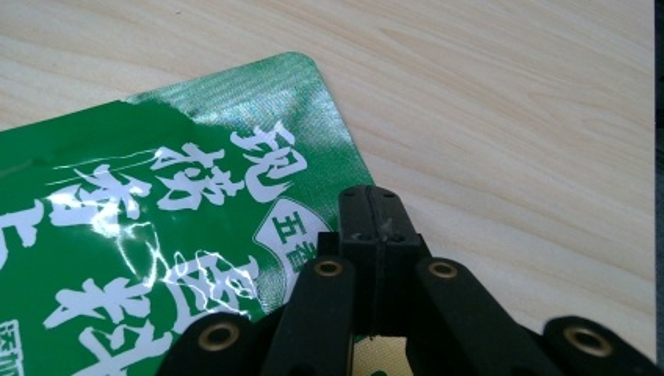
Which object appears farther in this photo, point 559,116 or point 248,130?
point 559,116

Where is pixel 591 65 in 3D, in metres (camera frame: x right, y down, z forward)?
(0.132, -0.062, 0.172)

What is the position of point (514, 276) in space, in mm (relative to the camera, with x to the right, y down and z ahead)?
(65, 32, 121)

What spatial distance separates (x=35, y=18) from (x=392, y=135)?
15.0 centimetres

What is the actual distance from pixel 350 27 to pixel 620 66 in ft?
0.466

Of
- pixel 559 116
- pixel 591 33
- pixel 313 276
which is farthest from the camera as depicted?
pixel 591 33

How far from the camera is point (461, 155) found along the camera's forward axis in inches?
5.42

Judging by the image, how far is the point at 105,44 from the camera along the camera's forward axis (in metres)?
0.134

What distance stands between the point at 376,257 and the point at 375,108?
0.271 ft

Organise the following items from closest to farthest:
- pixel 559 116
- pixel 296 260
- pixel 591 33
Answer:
pixel 296 260
pixel 559 116
pixel 591 33

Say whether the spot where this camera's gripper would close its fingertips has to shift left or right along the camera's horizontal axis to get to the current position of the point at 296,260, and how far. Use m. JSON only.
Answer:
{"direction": "left", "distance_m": 0.018}

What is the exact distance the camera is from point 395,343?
8.6 centimetres

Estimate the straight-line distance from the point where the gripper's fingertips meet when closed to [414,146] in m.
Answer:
0.041

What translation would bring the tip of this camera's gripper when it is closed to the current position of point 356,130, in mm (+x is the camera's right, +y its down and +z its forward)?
(1, -29, 23)

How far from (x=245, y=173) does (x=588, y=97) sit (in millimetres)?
166

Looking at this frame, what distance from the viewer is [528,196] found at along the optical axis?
0.442ft

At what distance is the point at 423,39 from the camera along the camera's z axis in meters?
0.162

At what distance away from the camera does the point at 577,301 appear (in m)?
0.120

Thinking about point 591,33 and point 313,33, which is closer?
point 313,33

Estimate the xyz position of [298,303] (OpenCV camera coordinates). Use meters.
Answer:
(-0.006, 0.020, 0.060)

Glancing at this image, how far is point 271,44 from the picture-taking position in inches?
5.78

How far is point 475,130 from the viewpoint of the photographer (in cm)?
14.4

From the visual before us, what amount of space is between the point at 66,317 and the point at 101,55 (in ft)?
0.334

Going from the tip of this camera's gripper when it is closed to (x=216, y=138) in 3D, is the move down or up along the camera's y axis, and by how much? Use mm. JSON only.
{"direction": "up", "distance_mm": 21}

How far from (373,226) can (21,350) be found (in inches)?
3.25

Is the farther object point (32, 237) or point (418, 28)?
point (418, 28)

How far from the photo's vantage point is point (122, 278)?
8.3cm
